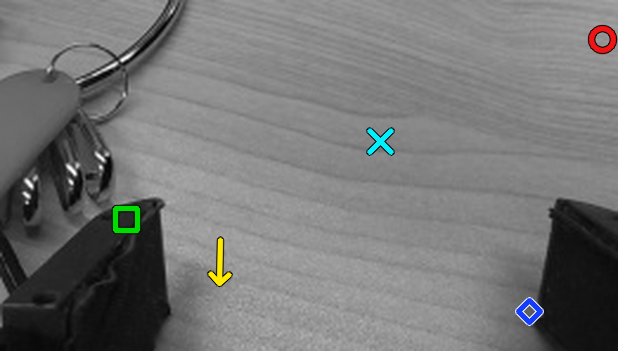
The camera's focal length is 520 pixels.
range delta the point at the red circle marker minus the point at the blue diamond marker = 36 mm.
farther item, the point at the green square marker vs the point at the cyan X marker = The point at the cyan X marker.
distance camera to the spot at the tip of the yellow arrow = 105 mm.
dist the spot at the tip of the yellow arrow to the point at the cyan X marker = 50 mm.
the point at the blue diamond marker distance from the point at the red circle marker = 82 mm.
